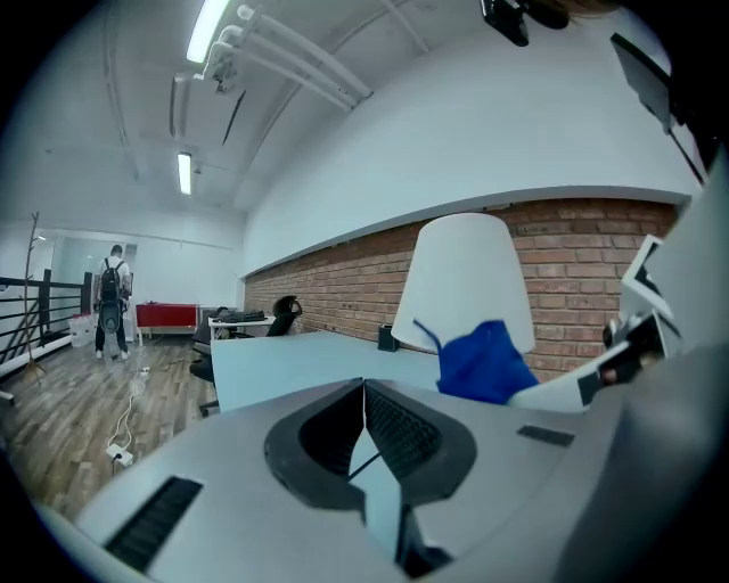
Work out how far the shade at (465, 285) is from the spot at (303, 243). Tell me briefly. I get 1.480 m.
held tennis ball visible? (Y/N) N
